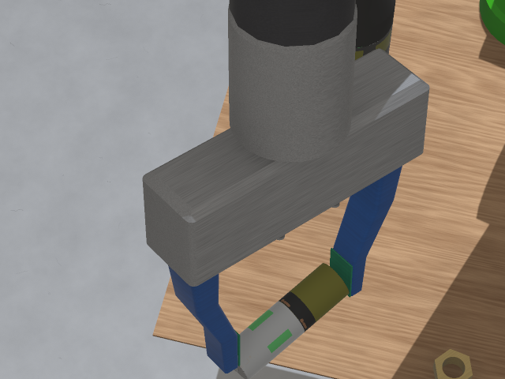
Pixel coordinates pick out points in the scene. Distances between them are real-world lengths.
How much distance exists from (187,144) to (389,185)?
62.22 inches

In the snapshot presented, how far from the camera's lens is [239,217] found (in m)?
0.77

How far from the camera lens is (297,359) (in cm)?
126.4

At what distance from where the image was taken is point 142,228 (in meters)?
2.36

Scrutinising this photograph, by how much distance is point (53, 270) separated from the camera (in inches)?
91.55

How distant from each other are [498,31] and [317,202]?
622 millimetres

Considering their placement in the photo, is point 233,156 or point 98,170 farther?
point 98,170

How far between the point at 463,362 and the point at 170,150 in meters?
1.21

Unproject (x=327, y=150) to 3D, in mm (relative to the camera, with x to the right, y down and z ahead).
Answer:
(33, -17, 763)

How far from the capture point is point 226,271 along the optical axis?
4.257ft

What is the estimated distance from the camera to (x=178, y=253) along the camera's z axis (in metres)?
0.77

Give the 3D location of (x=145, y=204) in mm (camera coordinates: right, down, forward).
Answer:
(-48, 7, 773)

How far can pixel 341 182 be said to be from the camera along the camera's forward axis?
0.80 metres

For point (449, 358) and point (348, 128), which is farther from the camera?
point (449, 358)

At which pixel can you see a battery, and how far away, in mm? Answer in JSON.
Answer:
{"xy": [289, 319], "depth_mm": 871}

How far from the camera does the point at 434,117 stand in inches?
53.63

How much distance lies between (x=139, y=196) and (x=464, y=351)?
45.74 inches

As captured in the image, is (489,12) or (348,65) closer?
(348,65)
